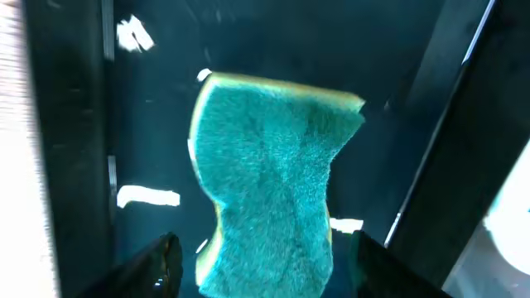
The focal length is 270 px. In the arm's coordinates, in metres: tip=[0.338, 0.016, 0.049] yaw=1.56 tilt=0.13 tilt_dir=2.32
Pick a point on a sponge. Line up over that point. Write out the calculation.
Sponge: pixel (269, 182)
Going straight down, the gripper lands at: (257, 203)
Offset right in the picture ≈ 0.005 m
Offset up in the picture ≈ 0.011 m
Picture right, in the arm's axes = (cos(yaw), sin(yaw)) = (cos(1.56), sin(1.56)) = (0.011, 1.000)
Picture up, in the arm's axes = (-sin(yaw), cos(yaw)) = (-1.000, 0.011)
Move = offset right · picture right + offset up · picture up = 0.005 · (0.011, 1.000) + 0.011 · (-1.000, 0.011) = (-0.011, 0.005) m
New position = tip + move = (0.338, 0.016) + (-0.011, 0.005) = (0.327, 0.021) m
Length of the move = √((-0.011)² + 0.005²) = 0.012 m
Lined up before the move (within 0.02 m)? 0.012 < 0.02, so yes
